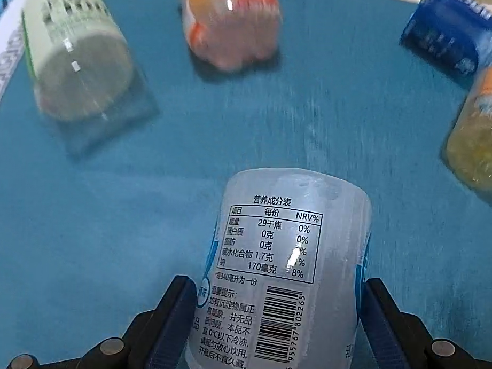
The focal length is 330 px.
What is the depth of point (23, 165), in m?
0.16
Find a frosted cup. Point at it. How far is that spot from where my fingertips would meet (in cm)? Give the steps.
Where the fingertips would meet: pixel (279, 285), depth ≈ 13.1 cm
Frosted cup: pixel (282, 283), depth ≈ 8.6 cm
Ahead = object depth - fingertip depth = 8.6 - 13.1 = -4.5 cm
Right of the fingertips ≈ 0.1 cm
Down from the fingertips ≈ -1.2 cm
Straight-line distance = √(ahead² + right² + down²) = √((-4.5)² + 0.1² + (-1.2)²) = 4.7 cm
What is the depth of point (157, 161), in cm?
17.6
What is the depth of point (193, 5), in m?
0.16
